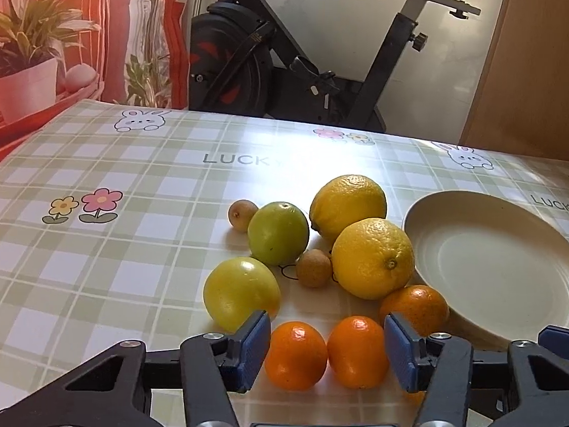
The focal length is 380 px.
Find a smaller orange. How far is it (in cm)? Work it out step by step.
Pixel: (421, 304)
Endpoints: (384, 299), (448, 317)
Size in pixels = √((448 - 384)² + (317 - 299)²) = 66 px
Actual size ≈ 4.3 cm
Distance from the camera = focal length · actual size / size in pixels = 380 · 4.3 / 66 = 24.8 cm
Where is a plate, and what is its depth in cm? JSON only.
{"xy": [509, 275], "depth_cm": 30.8}
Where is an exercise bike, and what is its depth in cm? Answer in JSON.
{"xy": [236, 76], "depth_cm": 110.8}
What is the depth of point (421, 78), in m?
1.258
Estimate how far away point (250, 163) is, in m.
0.378
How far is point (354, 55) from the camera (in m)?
1.250
